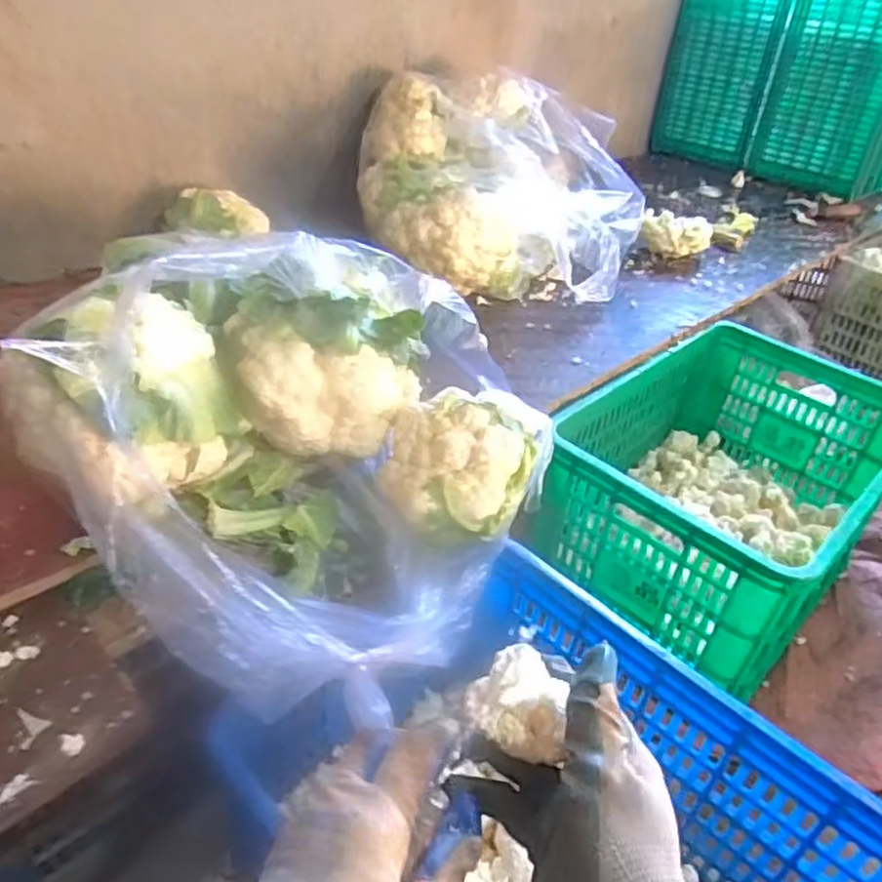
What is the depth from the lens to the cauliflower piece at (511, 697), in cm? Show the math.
Edge pixels: (523, 642), (523, 760)
Actual size across the line of sight: about 6.2 cm
Apparent size = 760 - 642 = 118 px
Focal length: about 720 px
Distance from the camera = focal length * actual size / apparent size = 720 * 6.2 / 118 = 37.8 cm
